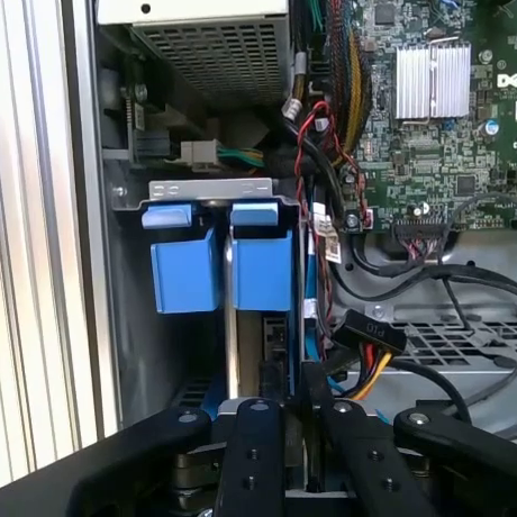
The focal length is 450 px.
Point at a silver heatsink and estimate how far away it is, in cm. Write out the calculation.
Pixel: (432, 72)
Endpoints: (396, 80), (470, 80)
Size in pixels = 470 - 396 = 74 px
Real size ≈ 4.5 cm
Depth = focal length × real size / size in pixels = 450 × 4.5 / 74 = 27.4 cm
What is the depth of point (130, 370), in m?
0.186
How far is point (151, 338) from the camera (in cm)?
20.6
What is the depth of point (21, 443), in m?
0.359
